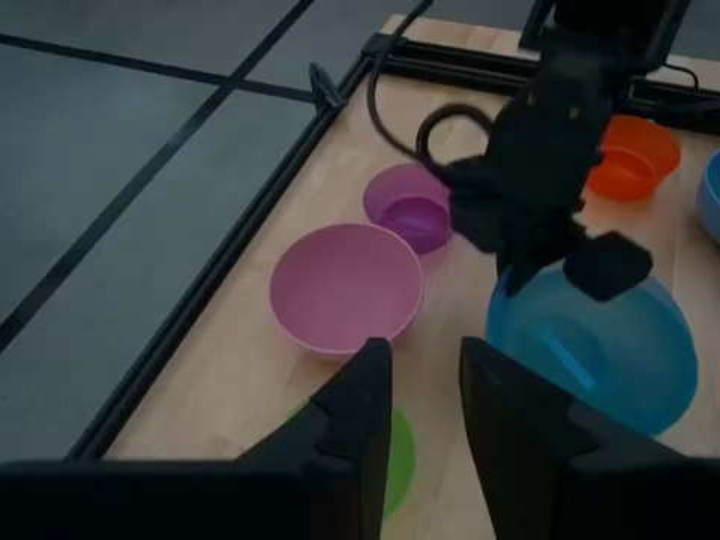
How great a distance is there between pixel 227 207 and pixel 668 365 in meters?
1.484

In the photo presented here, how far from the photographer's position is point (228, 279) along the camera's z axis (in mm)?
572

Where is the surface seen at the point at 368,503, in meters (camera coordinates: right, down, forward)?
(0.001, 0.033, 0.067)

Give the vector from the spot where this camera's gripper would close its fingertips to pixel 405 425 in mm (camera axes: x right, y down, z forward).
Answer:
(27, 123, 337)

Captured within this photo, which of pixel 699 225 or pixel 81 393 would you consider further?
pixel 81 393

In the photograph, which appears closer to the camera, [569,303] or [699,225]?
[569,303]

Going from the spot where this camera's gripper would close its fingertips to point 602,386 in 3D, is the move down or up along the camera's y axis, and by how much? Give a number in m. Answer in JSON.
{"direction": "down", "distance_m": 0.080}

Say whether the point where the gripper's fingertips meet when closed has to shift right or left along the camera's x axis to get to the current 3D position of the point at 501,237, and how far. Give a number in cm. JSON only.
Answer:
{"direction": "right", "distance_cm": 8.5}

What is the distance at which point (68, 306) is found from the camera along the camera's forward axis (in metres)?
1.479

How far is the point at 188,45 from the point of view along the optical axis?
2270 millimetres

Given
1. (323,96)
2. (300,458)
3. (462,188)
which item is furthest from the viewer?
(323,96)

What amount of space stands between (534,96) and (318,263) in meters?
0.301

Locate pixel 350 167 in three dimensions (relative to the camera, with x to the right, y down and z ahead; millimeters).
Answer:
(-12, -140, 666)

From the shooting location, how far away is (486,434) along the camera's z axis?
8.5 centimetres

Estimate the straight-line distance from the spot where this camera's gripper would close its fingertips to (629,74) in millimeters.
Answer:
260

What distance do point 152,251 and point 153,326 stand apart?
0.935 feet

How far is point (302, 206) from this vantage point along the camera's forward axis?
2.070 ft

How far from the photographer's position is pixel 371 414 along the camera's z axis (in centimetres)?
7.0

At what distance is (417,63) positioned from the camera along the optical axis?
2.529 ft

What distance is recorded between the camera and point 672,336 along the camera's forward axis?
386 mm

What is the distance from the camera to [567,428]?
6.4 centimetres

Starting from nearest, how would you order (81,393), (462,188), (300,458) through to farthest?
(300,458)
(462,188)
(81,393)

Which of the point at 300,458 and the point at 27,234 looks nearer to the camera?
the point at 300,458

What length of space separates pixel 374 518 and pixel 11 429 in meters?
1.533

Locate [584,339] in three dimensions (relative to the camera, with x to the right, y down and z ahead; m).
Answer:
(0.200, 0.062, 0.421)

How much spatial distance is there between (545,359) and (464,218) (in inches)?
6.18

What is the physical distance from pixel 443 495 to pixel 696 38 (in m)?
2.281
